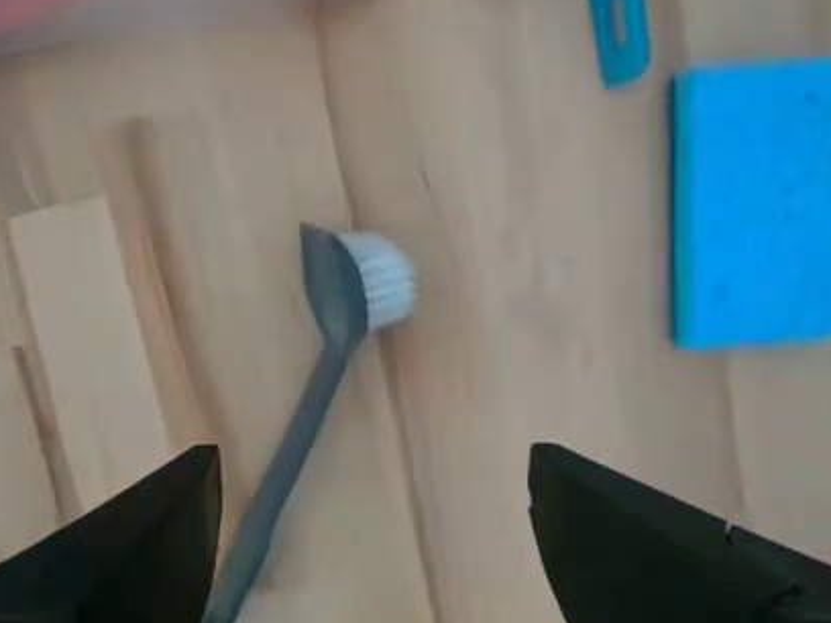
In image pixel coordinates, with x growing rightward, does the blue sponge seen at (x=766, y=115) have a larger x value than the grey brush handle seen at (x=249, y=548)? yes
Which side border of the image, left or right, has less space between it and the grey brush handle seen at (x=249, y=548)? left
With y growing downward, would a filter keeping objects whose y is smaller than the y of the grey brush handle seen at (x=249, y=548) keep the blue sponge seen at (x=766, y=115)? yes
If horizontal pixel positions are counted from the image's right edge, is the blue sponge seen at (x=766, y=115)'s value larger or smaller than the gripper's? smaller
If you rotated this photo by 180 degrees, would the grey brush handle seen at (x=249, y=548) be the higher of the two, compared with the blue sponge seen at (x=766, y=115)? yes
